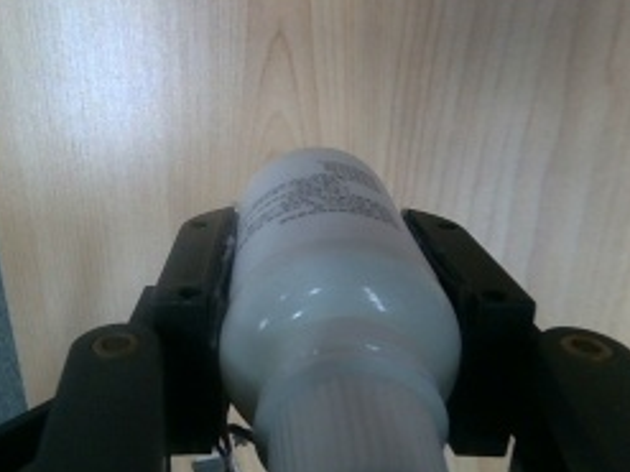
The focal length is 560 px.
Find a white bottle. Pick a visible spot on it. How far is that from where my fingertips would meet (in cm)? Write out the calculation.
Where the fingertips would meet: at (305, 264), depth ≈ 11.2 cm
White bottle: at (340, 327), depth ≈ 6.7 cm
Forward = object depth - fingertip depth = 6.7 - 11.2 = -4.5 cm
Right of the fingertips ≈ 0.1 cm
Down from the fingertips ≈ 0.5 cm
Distance = √(forward² + right² + down²) = √((-4.5)² + 0.1² + 0.5²) = 4.5 cm
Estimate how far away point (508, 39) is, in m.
0.209
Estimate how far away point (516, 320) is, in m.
0.074
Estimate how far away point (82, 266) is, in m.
0.249
